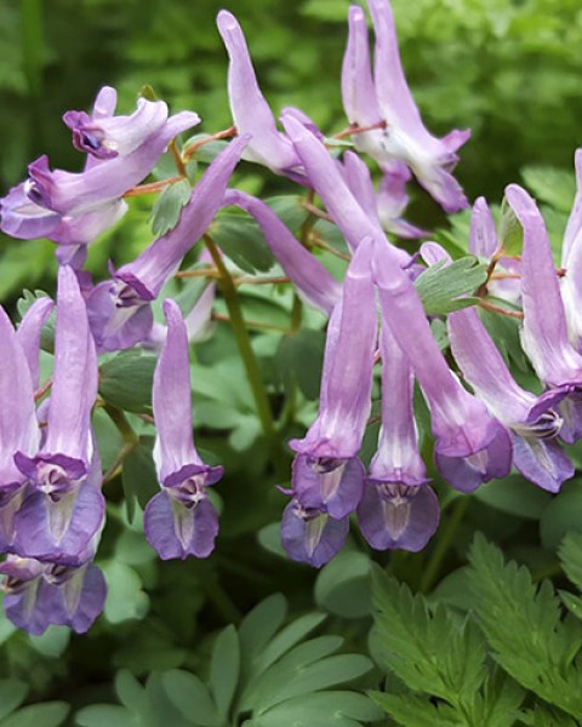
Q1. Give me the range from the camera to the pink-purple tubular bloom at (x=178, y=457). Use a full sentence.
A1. Relative to the camera, the pink-purple tubular bloom at (x=178, y=457) sits at a depth of 13.1 cm.

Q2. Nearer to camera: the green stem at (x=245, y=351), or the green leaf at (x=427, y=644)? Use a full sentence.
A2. In the comparison between the green stem at (x=245, y=351) and the green leaf at (x=427, y=644), the closer to the camera is the green leaf.

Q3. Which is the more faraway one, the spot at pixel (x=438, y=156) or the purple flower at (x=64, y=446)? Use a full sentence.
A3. Of the spot at pixel (x=438, y=156) and the purple flower at (x=64, y=446), the more distant from the viewpoint is the spot at pixel (x=438, y=156).

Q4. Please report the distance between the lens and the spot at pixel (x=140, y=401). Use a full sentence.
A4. In this image, the depth of the spot at pixel (x=140, y=401) is roughly 13.7 cm.

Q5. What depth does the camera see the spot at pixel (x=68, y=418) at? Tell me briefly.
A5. The spot at pixel (x=68, y=418) sits 12.8 cm from the camera.

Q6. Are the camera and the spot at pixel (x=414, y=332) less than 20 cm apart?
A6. Yes.

